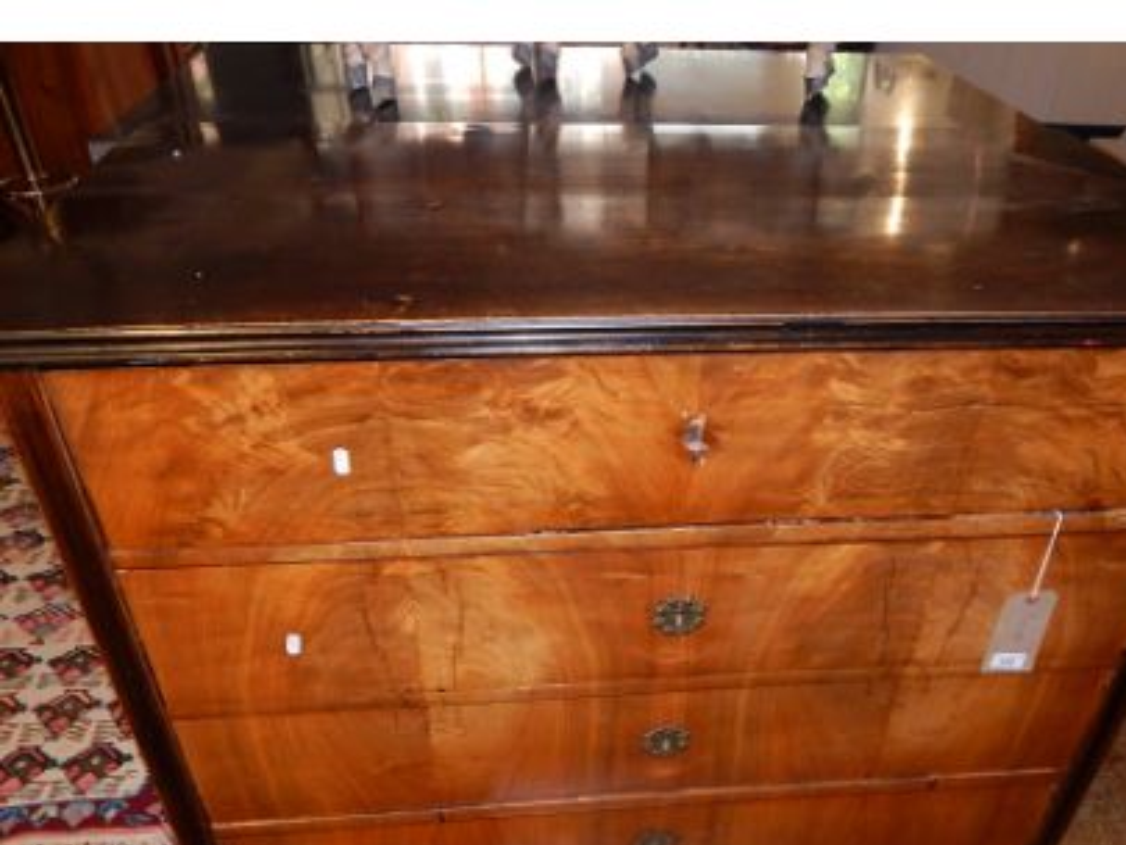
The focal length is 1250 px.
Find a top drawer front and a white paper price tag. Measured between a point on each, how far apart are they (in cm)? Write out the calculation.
Top drawer front: at (632, 443), depth ~ 100.1 cm
White paper price tag: at (1018, 632), depth ~ 118.0 cm
Gap across the image ~ 39.9 cm
Depth gap = 118.0 - 100.1 = 17.9 cm
Total distance = sqrt(gap across the image**2 + depth gap**2) = sqrt(39.9**2 + 17.9**2) = 43.7 cm
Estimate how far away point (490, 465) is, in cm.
100.0
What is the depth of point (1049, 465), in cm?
106.1
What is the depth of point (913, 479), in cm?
105.6
